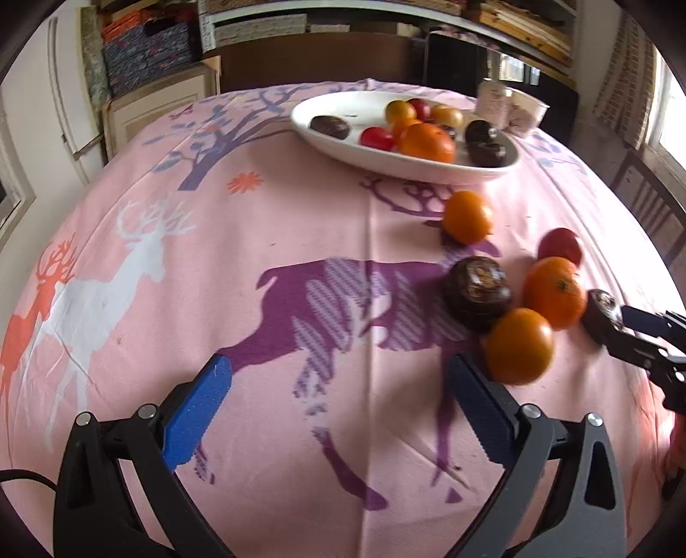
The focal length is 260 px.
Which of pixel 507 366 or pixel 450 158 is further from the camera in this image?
pixel 450 158

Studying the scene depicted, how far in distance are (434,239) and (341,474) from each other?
0.492ft

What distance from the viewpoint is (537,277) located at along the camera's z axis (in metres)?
0.121

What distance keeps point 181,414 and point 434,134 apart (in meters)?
0.231

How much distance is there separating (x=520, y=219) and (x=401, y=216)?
11.9 cm

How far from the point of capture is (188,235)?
16.8 cm

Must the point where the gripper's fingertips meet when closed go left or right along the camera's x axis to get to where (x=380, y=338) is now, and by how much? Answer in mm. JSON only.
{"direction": "right", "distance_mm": 20}

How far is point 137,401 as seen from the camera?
9.8 cm

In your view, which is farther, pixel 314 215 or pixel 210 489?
pixel 314 215

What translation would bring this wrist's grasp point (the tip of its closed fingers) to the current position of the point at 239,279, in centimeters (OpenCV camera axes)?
(-5.9, -3.7, 1.6)

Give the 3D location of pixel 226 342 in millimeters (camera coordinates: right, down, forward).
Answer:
(-58, 31, 123)

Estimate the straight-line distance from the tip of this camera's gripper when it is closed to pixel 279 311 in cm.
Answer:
3.7

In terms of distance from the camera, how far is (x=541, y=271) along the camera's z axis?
0.391ft

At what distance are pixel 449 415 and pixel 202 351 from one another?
12.5 cm

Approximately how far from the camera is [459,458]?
9.0cm

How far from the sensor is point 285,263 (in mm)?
155

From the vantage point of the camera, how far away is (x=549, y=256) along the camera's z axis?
14.0 cm

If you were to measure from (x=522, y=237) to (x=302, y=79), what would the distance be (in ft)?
3.592

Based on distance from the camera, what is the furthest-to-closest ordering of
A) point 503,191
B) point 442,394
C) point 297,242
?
point 503,191
point 297,242
point 442,394

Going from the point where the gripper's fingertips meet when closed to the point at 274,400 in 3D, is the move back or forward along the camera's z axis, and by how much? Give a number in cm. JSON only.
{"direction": "back", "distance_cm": 2.3}

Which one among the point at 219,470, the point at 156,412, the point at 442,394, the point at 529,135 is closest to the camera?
the point at 156,412

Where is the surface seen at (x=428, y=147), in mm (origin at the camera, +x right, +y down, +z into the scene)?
(69, -105, 177)

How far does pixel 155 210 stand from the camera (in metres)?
0.188

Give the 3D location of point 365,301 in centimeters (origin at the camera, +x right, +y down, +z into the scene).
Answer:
(1.4, 1.0, 14.0)

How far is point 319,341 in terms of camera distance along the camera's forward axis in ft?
0.415

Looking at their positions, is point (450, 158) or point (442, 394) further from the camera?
point (450, 158)

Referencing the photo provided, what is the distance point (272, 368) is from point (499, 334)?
11.0 cm
